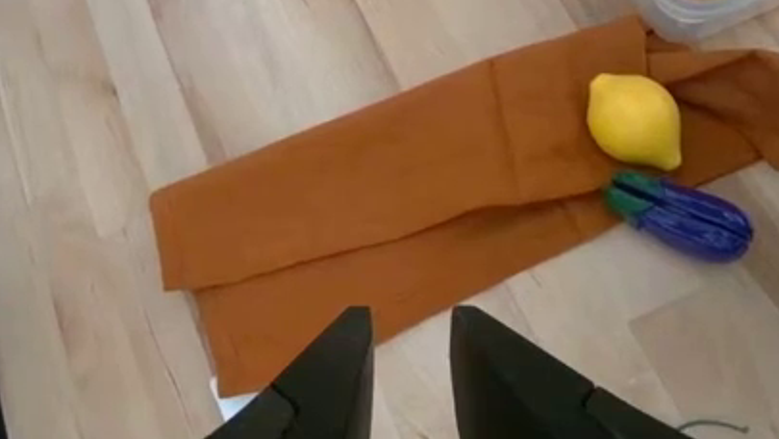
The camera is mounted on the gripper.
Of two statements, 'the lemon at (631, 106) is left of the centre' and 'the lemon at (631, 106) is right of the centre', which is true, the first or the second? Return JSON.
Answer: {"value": "the second"}
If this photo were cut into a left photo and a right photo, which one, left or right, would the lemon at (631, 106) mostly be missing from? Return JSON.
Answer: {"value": "left"}
